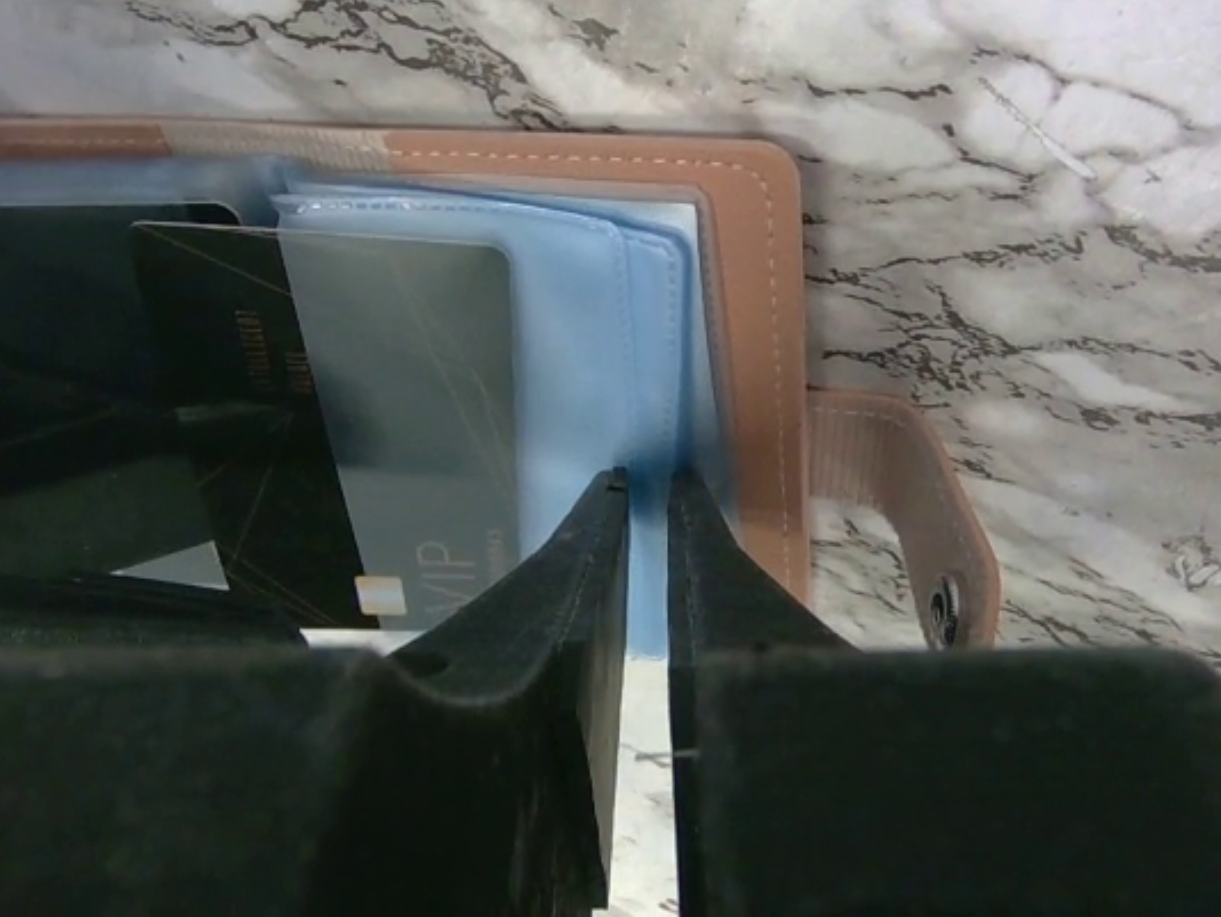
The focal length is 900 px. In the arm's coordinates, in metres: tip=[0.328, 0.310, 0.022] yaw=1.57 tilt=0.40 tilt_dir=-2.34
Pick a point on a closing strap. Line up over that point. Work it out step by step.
Closing strap: pixel (879, 458)
Spot straight below the gripper: (655, 492)
Error right in the picture ≈ 0.035 m
Error up in the picture ≈ 0.010 m
Picture right, in the arm's axes = (cos(yaw), sin(yaw)) = (cos(1.57), sin(1.57)) = (0.001, 1.000)
Picture up, in the arm's axes = (-sin(yaw), cos(yaw)) = (-1.000, 0.001)
Move = error right * picture right + error up * picture up = 0.035 * (0.001, 1.000) + 0.010 * (-1.000, 0.001) = (-0.010, 0.035) m
New position = tip + move = (0.328, 0.310) + (-0.010, 0.035) = (0.318, 0.345) m
Length of the move = sqrt((-0.010)^2 + 0.035^2) = 0.036 m
Lined up before the move (within 0.02 m)? 0.036 >= 0.02, so no
